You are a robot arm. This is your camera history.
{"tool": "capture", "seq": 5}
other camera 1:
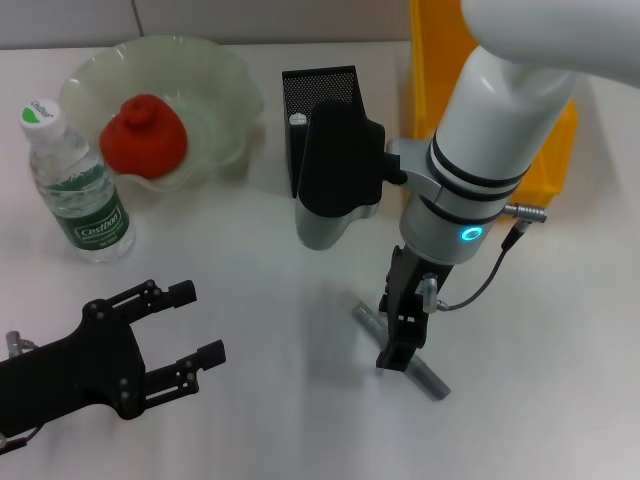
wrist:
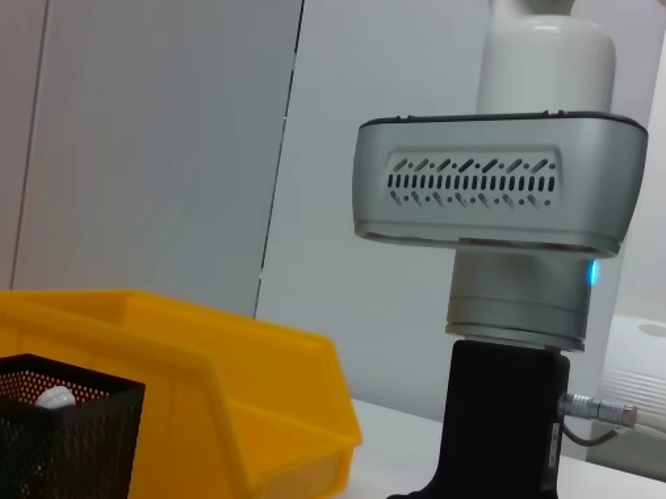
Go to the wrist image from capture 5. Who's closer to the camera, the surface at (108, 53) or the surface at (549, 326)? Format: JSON {"answer": "surface at (549, 326)"}
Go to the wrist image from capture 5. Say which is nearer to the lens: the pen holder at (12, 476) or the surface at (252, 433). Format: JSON {"answer": "pen holder at (12, 476)"}
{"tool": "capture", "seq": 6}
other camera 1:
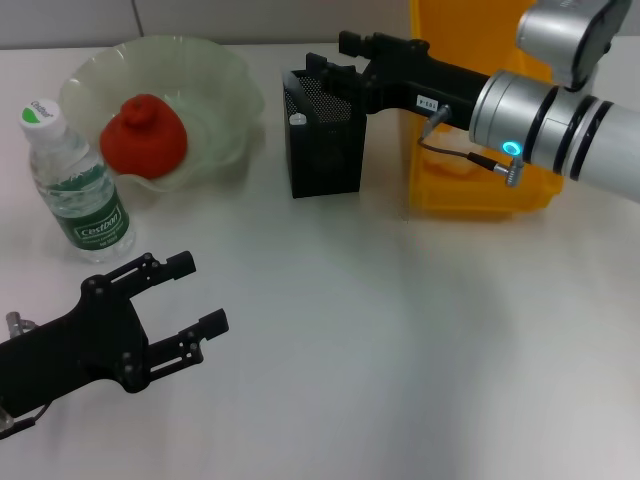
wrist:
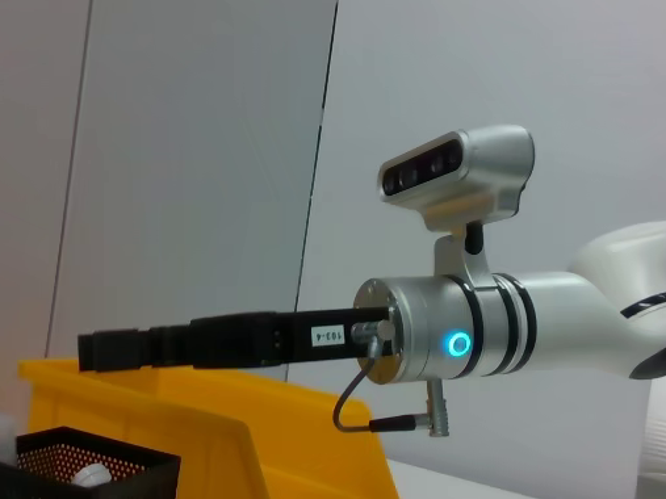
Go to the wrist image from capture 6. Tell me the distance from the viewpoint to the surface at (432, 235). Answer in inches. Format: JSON {"answer_in": 37}
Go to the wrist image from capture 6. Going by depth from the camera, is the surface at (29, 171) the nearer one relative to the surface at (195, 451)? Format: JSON {"answer": false}
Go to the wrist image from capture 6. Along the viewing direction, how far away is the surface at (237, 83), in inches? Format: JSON {"answer_in": 32}
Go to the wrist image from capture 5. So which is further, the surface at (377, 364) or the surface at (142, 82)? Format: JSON {"answer": "surface at (377, 364)"}
